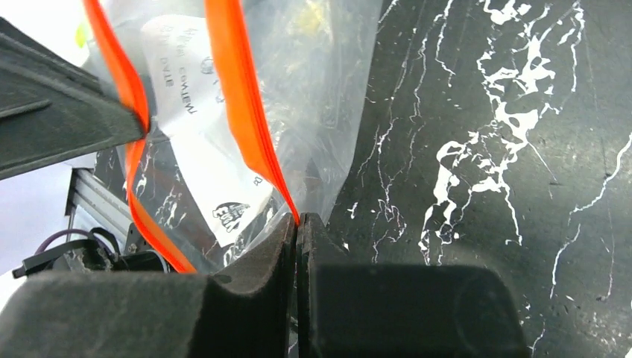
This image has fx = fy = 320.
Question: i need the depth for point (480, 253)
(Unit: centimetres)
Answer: I'd estimate 24.4 centimetres.

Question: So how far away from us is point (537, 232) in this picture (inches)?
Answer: 8.8 inches.

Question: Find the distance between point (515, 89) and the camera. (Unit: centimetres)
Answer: It's 23.4 centimetres away.

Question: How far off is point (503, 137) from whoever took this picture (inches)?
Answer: I'd say 9.3 inches.

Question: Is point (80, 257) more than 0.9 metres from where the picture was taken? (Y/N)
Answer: N.

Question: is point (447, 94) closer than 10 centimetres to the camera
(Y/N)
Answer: N.

